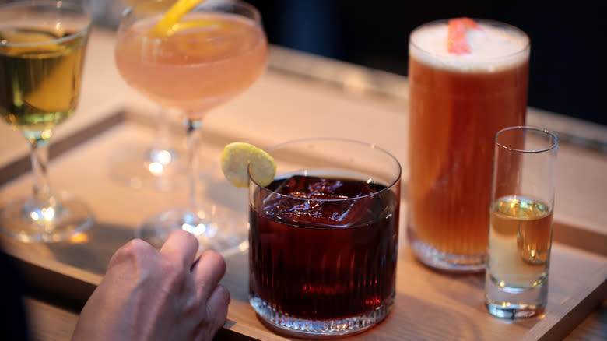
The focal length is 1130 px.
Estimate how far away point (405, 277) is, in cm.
69.8
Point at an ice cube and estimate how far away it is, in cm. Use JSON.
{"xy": [321, 202], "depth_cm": 60.6}
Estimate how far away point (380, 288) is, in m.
0.64
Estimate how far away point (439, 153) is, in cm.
68.3
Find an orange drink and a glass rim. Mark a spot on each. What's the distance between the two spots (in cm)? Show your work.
Orange drink: at (459, 136), depth ≈ 67.1 cm
Glass rim: at (340, 140), depth ≈ 66.5 cm
Gap in the image plane ≈ 7.1 cm
Depth gap = 67.1 - 66.5 = 0.6 cm
Total distance = sqrt(gap in the image plane^2 + depth gap^2) = sqrt(7.1^2 + 0.6^2) = 7.1 cm
